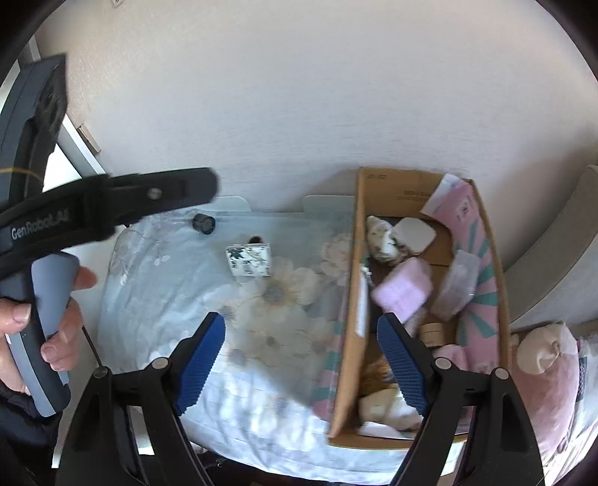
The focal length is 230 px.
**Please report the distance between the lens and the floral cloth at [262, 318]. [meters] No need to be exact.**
The floral cloth at [262, 318] appears at a camera distance of 0.29 m.

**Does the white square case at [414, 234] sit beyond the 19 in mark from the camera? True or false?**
False.

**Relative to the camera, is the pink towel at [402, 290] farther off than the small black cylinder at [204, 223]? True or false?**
False.

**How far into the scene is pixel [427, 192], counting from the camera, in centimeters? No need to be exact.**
In camera coordinates, pixel [427, 192] has a depth of 27 cm.

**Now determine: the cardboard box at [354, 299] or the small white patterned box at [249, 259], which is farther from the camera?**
Of the cardboard box at [354, 299] and the small white patterned box at [249, 259], the more distant from the viewpoint is the small white patterned box.

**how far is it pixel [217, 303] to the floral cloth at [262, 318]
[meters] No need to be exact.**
Taking depth into account, pixel [217, 303] and the floral cloth at [262, 318] are 0.08 m apart.

